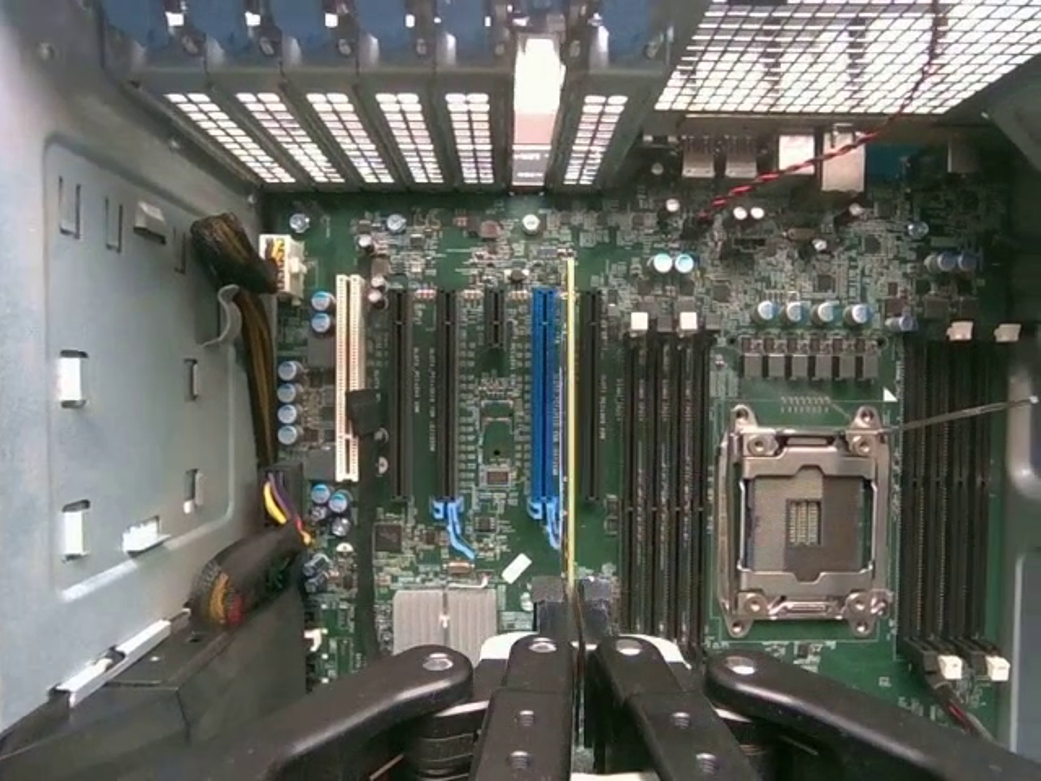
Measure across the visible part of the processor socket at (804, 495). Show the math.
Actual span ~ 8.4 cm
Opposite edges: (804, 428), (804, 619)
Span in pixels = 619 - 428 = 191 px
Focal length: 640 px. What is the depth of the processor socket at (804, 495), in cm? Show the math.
Depth = focal length * actual span / span in pixels = 640 * 8.4 / 191 = 28.1 cm
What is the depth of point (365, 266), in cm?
27.9
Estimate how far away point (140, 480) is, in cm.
19.1
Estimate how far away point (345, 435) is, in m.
0.266
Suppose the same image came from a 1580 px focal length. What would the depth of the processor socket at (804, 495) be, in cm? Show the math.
Depth = focal length * actual span / span in pixels = 1580 * 8.4 / 191 = 69.5 cm
